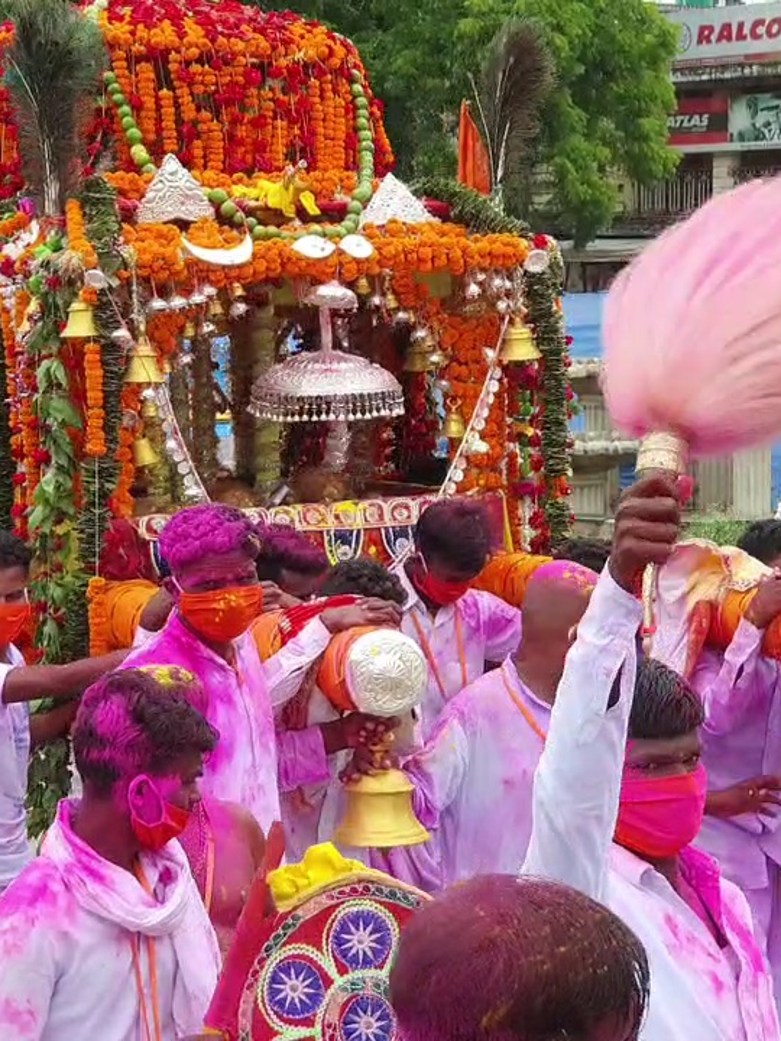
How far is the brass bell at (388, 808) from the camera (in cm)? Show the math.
Edge pixels: (334, 835), (431, 835)
Real size ≈ 23.6 cm
Apparent size = 431 - 334 = 97 px
Focal length ≈ 2110 px
Depth = focal length * real size / apparent size = 2110 * 23.6 / 97 = 513.4 cm
